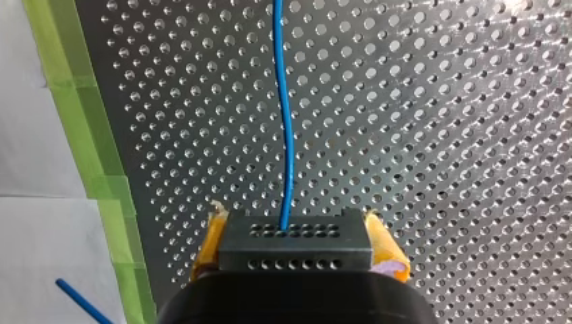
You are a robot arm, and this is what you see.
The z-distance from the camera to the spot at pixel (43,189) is 44.1 centimetres.
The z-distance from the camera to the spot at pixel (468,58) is 33.7 centimetres.
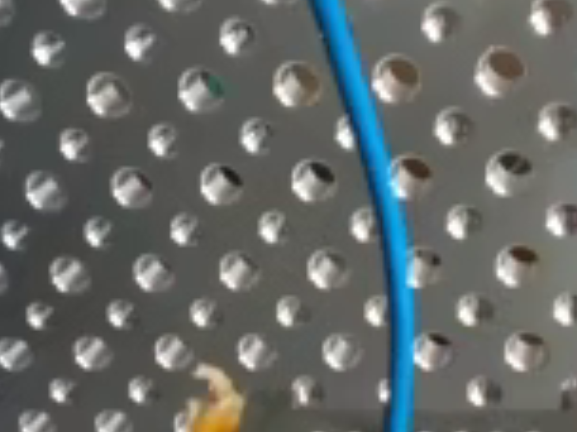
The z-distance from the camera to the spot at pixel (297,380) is 25.4 centimetres.
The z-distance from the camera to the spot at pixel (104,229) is 25.6 centimetres.
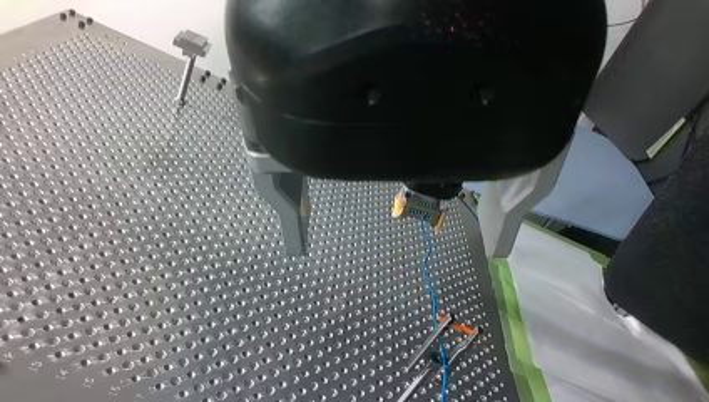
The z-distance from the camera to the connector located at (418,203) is 51.5 centimetres.
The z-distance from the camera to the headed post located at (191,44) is 71.0 centimetres.
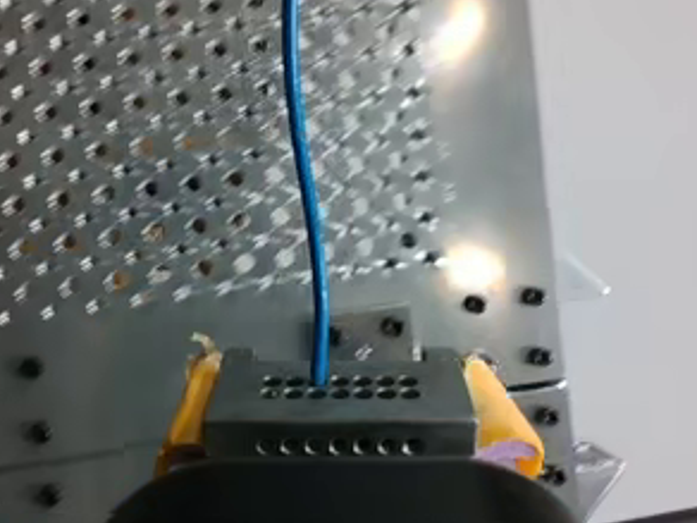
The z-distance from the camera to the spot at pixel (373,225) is 34.9 centimetres.
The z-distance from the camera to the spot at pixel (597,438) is 39.7 centimetres.
